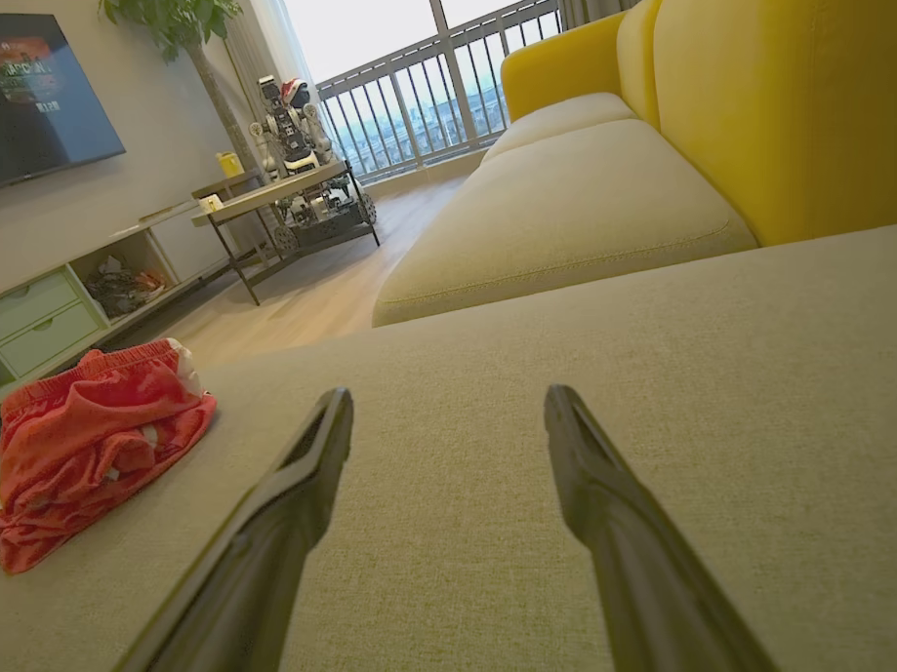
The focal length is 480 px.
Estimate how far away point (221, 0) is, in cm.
301.0
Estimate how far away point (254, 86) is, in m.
3.63
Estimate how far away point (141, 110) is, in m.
2.89
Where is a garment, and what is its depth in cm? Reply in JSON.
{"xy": [84, 438], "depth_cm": 36.9}
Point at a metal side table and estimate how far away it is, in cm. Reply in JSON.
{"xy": [282, 190], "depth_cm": 211.0}
